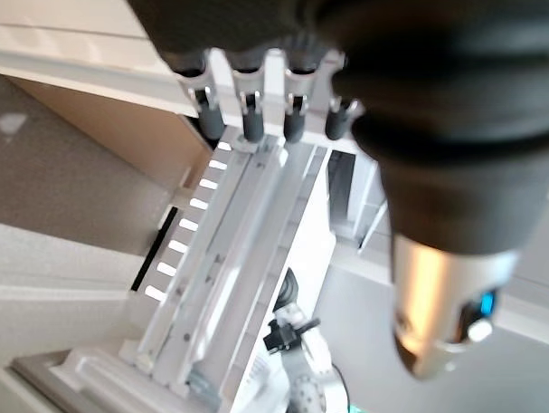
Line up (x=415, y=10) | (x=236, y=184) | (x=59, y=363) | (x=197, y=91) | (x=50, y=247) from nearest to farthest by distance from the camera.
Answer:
(x=415, y=10) → (x=197, y=91) → (x=59, y=363) → (x=236, y=184) → (x=50, y=247)

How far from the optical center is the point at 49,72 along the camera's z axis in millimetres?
441

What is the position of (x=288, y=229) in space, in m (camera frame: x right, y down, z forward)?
(0.018, 0.030, 0.363)

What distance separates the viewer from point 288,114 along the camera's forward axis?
0.552 feet

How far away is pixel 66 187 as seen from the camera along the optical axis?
36.03 inches

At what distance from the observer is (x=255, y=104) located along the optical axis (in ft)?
0.53

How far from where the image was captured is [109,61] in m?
0.42

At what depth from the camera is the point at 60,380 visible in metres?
0.26

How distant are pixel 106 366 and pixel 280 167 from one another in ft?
1.03

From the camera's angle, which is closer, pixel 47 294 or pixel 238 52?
pixel 238 52

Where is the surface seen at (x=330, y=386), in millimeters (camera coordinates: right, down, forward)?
(75, 242, 368)

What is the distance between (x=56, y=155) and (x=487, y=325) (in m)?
1.08

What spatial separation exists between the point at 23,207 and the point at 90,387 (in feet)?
2.66

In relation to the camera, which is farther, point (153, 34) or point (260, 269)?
point (260, 269)

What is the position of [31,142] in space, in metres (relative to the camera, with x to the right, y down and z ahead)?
(-0.674, -0.175, 0.821)

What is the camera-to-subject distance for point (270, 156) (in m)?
0.43

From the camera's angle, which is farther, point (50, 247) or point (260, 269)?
point (50, 247)

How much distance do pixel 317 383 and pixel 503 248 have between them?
1.258 ft

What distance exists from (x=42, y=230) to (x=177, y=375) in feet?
2.81

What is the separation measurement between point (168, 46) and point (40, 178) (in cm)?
100.5

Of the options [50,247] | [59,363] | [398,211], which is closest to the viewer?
[398,211]

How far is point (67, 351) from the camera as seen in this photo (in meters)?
0.31

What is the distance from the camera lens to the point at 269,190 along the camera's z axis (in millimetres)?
400
